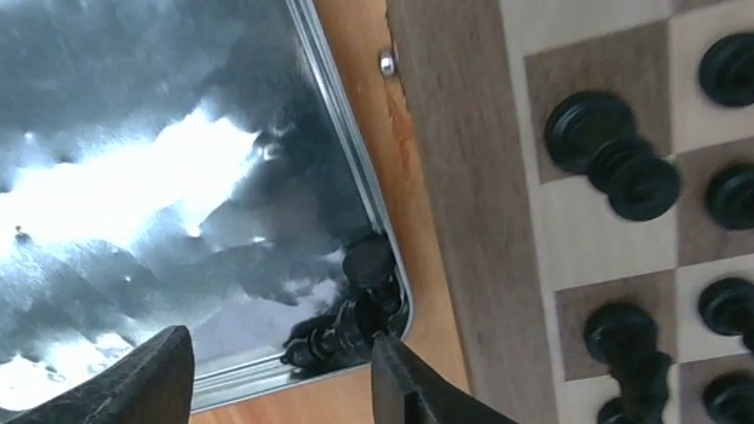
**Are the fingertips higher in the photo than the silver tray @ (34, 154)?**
No.

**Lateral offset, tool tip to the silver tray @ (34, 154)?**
7.4 centimetres left, roughly.

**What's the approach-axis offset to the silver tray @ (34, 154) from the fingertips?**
5.9 centimetres forward.

